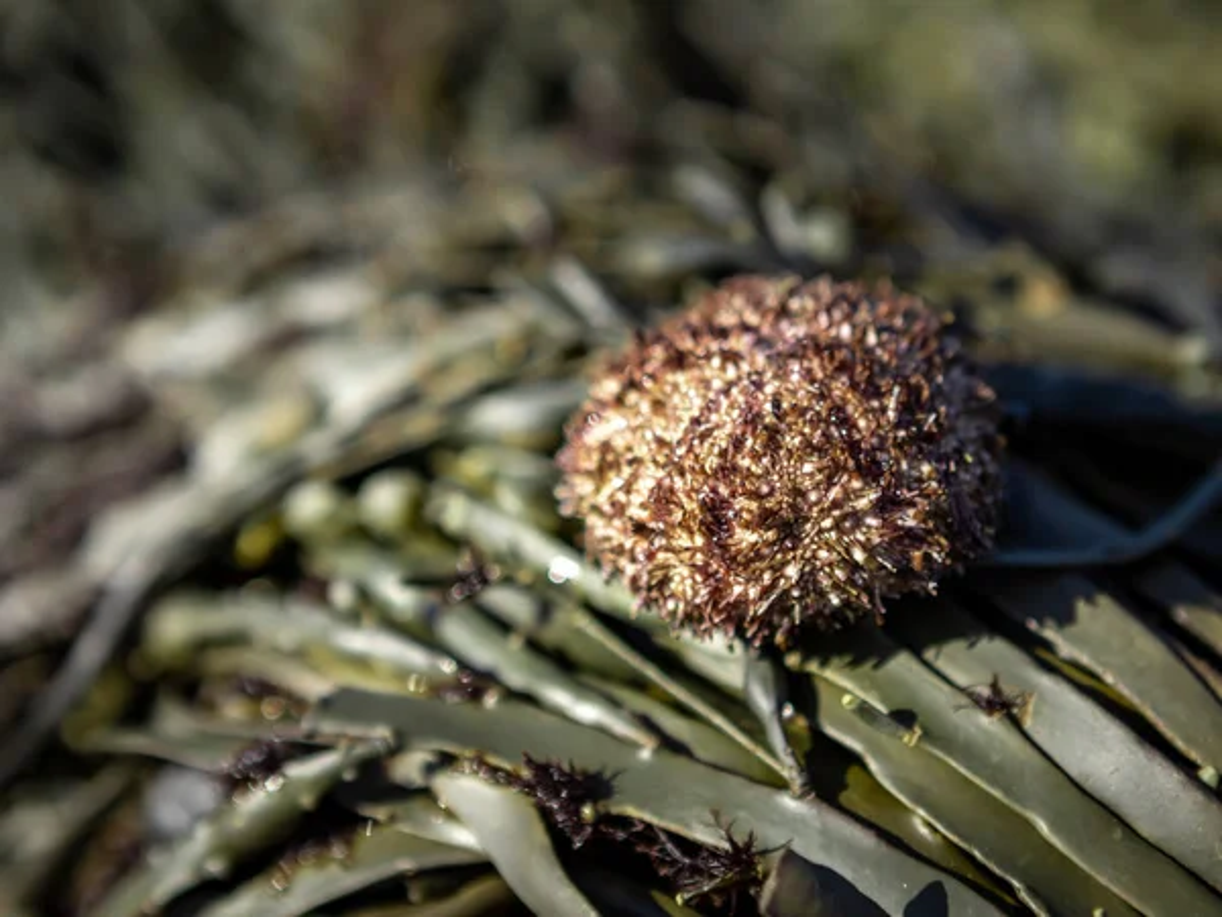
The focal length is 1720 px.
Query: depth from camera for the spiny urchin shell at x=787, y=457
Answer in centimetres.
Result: 19.4 cm
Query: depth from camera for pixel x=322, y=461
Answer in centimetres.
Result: 25.5 cm
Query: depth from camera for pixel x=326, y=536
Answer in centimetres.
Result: 25.0 cm
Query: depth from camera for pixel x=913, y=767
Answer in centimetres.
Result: 20.1 cm
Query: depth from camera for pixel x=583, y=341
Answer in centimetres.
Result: 25.7 cm
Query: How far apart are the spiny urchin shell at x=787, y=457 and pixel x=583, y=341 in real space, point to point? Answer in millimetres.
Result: 70 mm
